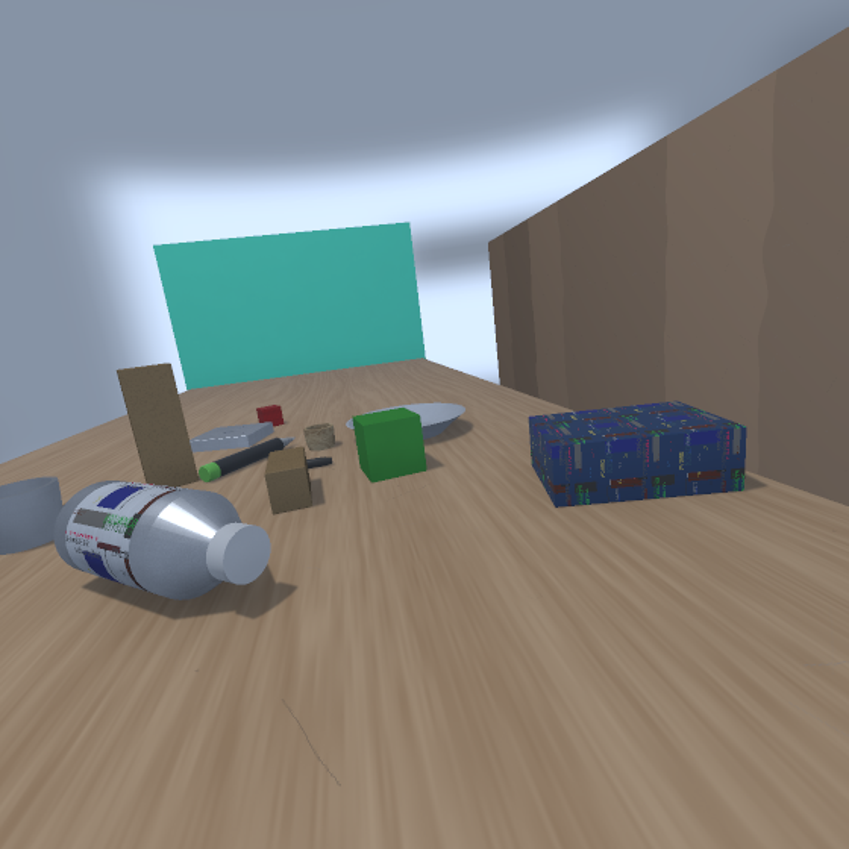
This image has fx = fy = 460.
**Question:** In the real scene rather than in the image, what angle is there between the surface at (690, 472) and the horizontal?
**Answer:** About 90°.

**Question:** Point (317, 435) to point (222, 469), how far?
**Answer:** About 11 cm.

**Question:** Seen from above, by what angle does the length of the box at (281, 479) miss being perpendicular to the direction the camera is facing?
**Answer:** About 75°.

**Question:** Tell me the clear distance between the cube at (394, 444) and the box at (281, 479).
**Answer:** About 5 cm.

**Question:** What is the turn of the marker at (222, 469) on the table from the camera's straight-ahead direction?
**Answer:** About 27°.

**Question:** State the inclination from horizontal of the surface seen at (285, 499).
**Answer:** About 90°.

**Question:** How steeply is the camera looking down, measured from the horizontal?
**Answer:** About 13°.

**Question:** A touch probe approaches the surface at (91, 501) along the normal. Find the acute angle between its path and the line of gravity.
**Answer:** About 29°.

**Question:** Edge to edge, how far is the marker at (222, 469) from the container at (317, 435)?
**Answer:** About 3 cm.

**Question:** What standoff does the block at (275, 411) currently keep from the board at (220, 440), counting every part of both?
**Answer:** About 3 cm.

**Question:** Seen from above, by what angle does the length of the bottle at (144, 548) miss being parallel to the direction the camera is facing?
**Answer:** About 60°.

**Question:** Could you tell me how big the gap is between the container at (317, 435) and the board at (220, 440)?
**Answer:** About 10 cm.

